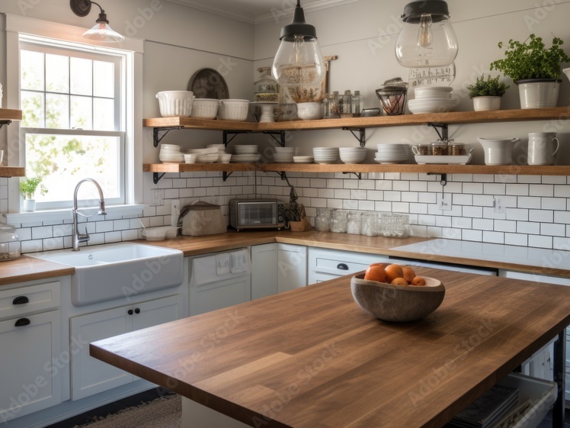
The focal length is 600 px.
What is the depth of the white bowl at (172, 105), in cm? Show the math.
Opposite edges: (155, 96), (194, 96)
Real span ≈ 29.9 cm
Span in the image = 194 - 155 = 39 px
Depth = focal length × real span / span in the image = 600 × 29.9 / 39 = 460.0 cm
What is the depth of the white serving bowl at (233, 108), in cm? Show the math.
Opposite edges: (218, 110), (249, 110)
Real span ≈ 26.1 cm
Span in the image = 249 - 218 = 31 px
Depth = focal length × real span / span in the image = 600 × 26.1 / 31 = 505.2 cm
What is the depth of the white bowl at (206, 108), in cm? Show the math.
Opposite edges: (191, 108), (218, 108)
Real span ≈ 21.3 cm
Span in the image = 218 - 191 = 27 px
Depth = focal length × real span / span in the image = 600 × 21.3 / 27 = 473.3 cm
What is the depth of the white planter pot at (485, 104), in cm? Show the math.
Opposite edges: (472, 104), (501, 102)
Real span ≈ 19.3 cm
Span in the image = √((501 - 472)² + (104 - 102)²) = 29 px
Depth = focal length × real span / span in the image = 600 × 19.3 / 29 = 399.3 cm
